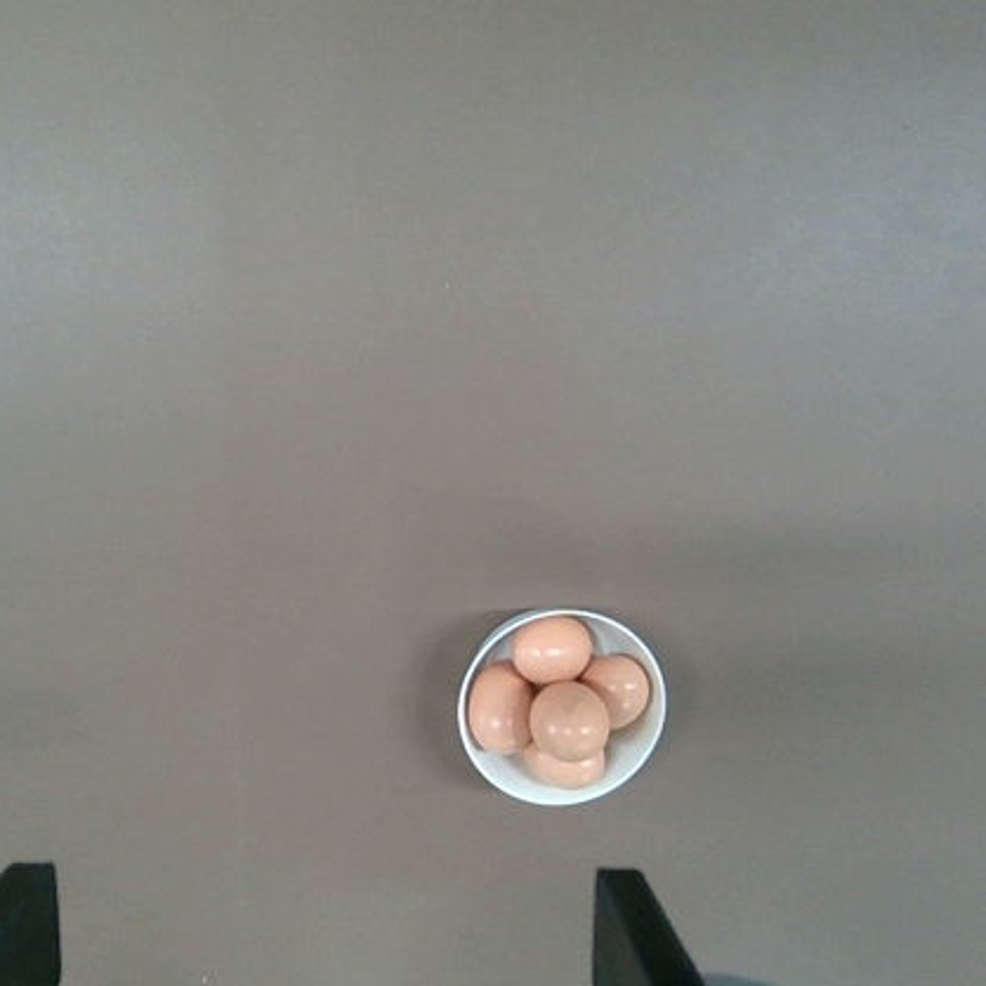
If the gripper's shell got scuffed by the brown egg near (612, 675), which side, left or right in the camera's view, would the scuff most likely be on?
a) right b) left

a) right

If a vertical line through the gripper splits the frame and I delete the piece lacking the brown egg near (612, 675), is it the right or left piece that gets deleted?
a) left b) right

a) left

